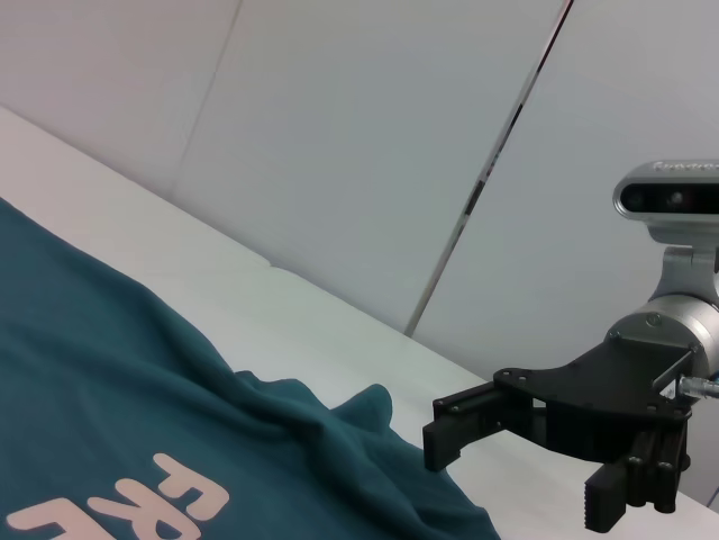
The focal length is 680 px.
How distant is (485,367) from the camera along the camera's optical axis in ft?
2.636

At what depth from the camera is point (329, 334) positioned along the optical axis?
701 mm

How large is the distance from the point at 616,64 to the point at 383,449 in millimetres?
512

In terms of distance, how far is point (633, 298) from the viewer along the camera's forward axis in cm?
74.5

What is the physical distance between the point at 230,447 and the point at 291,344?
0.216m

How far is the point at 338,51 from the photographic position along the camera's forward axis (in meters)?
0.837

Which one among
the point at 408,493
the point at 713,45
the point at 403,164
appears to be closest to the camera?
the point at 408,493

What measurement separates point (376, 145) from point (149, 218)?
285 millimetres

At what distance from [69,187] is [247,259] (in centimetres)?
21.8

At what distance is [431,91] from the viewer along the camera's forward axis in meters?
0.801

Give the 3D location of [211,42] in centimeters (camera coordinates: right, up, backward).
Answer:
(-18.3, 30.3, -89.7)

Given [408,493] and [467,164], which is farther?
[467,164]

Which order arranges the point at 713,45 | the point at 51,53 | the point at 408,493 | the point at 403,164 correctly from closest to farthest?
the point at 408,493
the point at 713,45
the point at 403,164
the point at 51,53

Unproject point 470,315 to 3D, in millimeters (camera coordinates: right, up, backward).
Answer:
(139, -48, -806)

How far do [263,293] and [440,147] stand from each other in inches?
10.60

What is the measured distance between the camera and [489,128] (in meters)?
0.782

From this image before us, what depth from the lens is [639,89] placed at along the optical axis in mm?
728

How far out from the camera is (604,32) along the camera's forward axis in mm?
735

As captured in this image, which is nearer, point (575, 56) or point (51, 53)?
point (575, 56)

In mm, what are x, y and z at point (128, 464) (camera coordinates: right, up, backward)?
(-115, -98, -357)

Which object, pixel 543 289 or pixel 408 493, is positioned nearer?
pixel 408 493

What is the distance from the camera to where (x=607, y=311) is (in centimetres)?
75.5

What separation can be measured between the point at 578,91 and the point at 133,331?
0.532 meters
